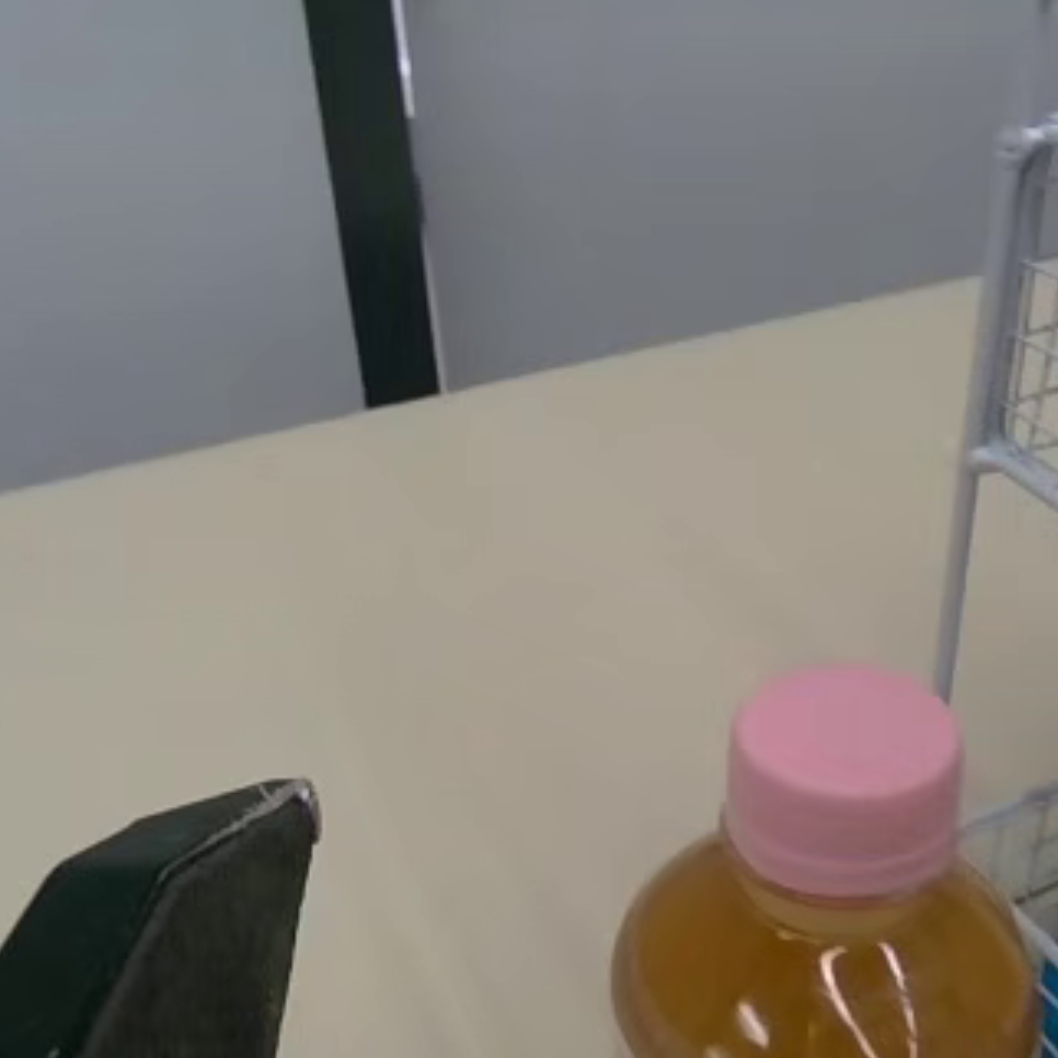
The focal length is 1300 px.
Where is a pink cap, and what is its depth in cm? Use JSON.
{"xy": [842, 786], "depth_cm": 15.6}
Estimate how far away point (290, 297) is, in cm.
68.9
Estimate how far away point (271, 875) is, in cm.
8.9
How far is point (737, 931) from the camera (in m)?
0.17
